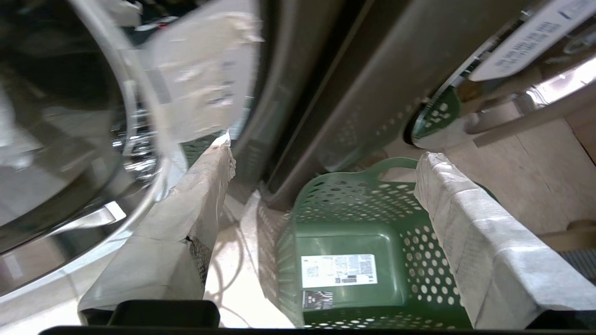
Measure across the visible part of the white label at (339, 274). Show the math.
Physical size: about 7.0 cm
Opposite edges: (338, 255), (340, 285)
Size in the image = sqrt((340 - 338)^2 + (285 - 255)^2) = 30 px
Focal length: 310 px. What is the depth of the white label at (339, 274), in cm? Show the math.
Depth = focal length * physical size / size in the image = 310 * 7.0 / 30 = 72.3 cm
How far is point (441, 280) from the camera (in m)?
0.62
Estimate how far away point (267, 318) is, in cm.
66.4
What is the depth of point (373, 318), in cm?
68.9
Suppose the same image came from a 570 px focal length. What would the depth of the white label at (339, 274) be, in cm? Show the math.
Depth = focal length * physical size / size in the image = 570 * 7.0 / 30 = 133.0 cm
